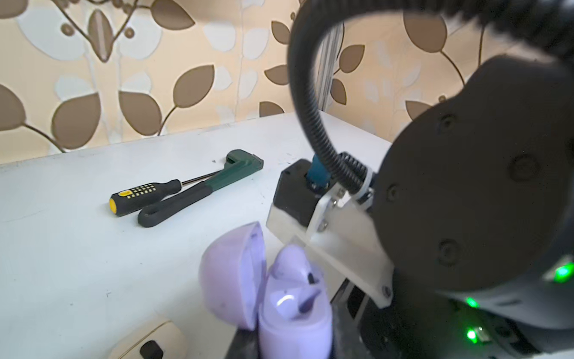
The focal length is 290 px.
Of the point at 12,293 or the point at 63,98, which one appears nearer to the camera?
the point at 12,293

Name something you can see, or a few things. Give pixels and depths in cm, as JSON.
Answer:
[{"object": "closed cream case", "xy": [146, 358], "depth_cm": 22.9}, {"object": "lavender charging case", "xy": [295, 348], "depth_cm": 7.2}]

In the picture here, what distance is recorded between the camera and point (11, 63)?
0.423 meters

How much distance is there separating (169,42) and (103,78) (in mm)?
134

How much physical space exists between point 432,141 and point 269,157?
0.491 m

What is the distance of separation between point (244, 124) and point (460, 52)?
20.93 inches

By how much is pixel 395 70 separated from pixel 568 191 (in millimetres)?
782

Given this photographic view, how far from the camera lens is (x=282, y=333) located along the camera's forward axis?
73 millimetres

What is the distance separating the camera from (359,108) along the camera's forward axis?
85.9 cm

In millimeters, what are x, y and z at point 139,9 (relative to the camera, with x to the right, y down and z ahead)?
(-259, -280, 496)

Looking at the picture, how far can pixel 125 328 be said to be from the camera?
0.886 ft

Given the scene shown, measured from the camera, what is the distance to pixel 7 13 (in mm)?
397

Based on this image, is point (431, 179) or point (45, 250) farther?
point (45, 250)

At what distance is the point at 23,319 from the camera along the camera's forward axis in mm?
265

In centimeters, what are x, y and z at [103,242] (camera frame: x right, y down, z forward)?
(-21.2, 6.7, 34.5)

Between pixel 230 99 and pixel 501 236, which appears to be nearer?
pixel 501 236

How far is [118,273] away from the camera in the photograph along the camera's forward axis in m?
0.315

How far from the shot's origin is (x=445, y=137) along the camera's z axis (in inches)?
3.49
